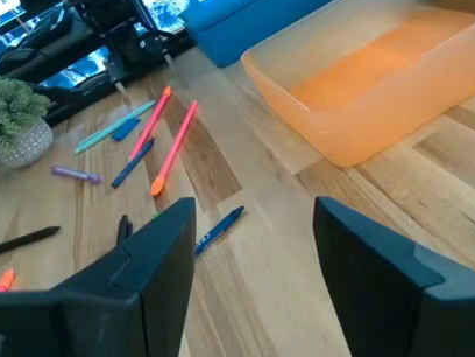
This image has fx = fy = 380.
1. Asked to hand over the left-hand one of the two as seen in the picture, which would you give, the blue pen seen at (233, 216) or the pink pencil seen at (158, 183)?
the pink pencil
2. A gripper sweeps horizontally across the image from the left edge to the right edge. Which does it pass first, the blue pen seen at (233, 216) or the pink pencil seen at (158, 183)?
the pink pencil
